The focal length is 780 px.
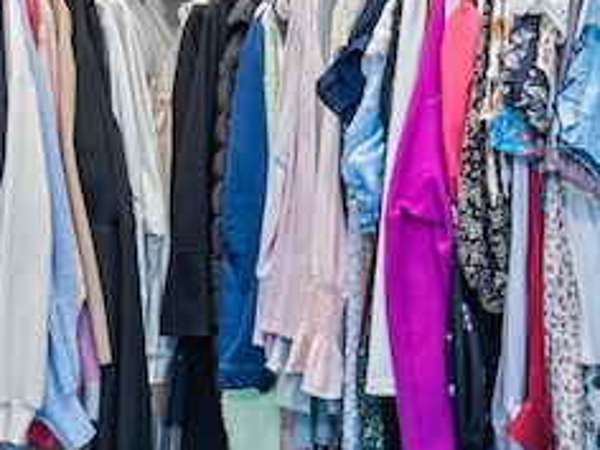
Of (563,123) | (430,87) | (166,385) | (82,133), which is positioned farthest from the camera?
(166,385)

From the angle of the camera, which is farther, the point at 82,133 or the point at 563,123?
the point at 82,133

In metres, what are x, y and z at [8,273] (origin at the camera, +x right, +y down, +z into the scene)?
(-0.43, 0.07, 1.26)

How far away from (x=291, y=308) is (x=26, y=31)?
635mm

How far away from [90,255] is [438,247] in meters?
0.59

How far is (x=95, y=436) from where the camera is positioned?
140cm

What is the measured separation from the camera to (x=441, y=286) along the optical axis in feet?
3.73

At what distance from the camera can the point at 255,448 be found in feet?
4.68

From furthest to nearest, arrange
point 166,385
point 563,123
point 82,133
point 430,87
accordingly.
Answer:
point 166,385 → point 82,133 → point 430,87 → point 563,123

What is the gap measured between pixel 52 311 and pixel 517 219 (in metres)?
0.74

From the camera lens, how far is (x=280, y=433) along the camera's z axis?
1.42m

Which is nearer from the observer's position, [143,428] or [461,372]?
[461,372]

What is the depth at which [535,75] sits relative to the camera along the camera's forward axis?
3.24 feet

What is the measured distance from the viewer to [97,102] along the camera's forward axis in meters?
1.42

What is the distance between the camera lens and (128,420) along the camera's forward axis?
1.42m

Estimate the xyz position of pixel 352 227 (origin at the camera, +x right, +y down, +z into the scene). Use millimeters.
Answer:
(88, 2, 1253)

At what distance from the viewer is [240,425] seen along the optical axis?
1.44m

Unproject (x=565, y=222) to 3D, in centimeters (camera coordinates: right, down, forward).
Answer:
(36, 0, 103)

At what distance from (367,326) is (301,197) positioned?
0.25m

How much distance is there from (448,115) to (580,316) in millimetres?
334

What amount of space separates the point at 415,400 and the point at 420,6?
1.94 feet

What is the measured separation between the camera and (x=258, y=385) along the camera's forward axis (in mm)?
1403

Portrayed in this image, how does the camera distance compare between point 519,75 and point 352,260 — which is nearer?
point 519,75
